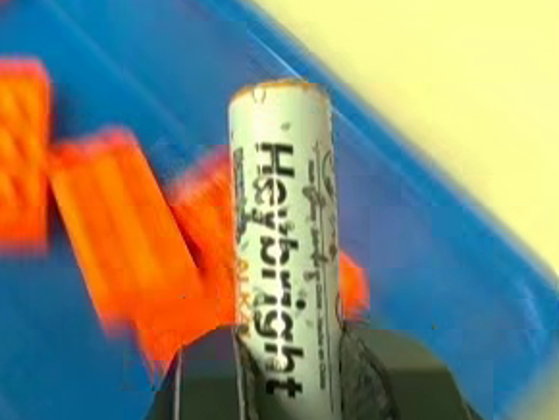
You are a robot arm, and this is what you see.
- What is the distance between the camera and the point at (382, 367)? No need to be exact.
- 3 in
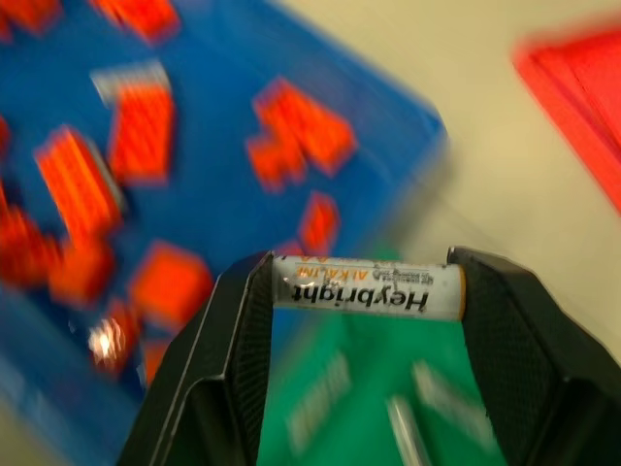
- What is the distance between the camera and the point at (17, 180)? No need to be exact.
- 9 in
